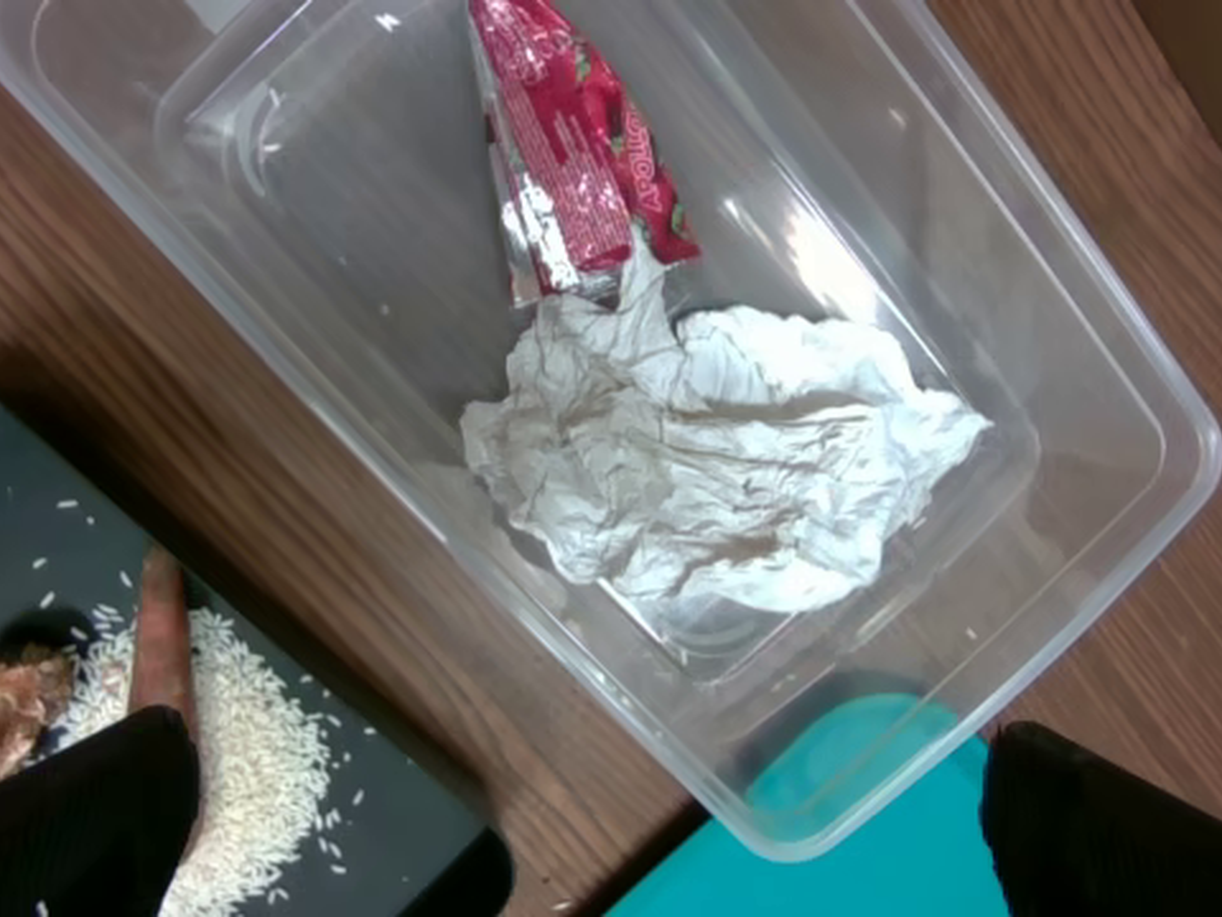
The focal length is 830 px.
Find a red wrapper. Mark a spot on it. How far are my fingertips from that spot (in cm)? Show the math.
Where the fingertips would meet: pixel (587, 755), depth ≈ 9.5 cm
Red wrapper: pixel (581, 179), depth ≈ 27.1 cm
Ahead = object depth - fingertip depth = 27.1 - 9.5 = 17.6 cm
Right of the fingertips ≈ -0.4 cm
Down from the fingertips ≈ -12.6 cm
Straight-line distance = sqrt(ahead^2 + right^2 + down^2) = sqrt(17.6^2 + (-0.4)^2 + (-12.6)^2) = 21.6 cm
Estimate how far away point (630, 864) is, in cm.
34.9
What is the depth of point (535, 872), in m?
0.34
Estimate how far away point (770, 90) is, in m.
0.31
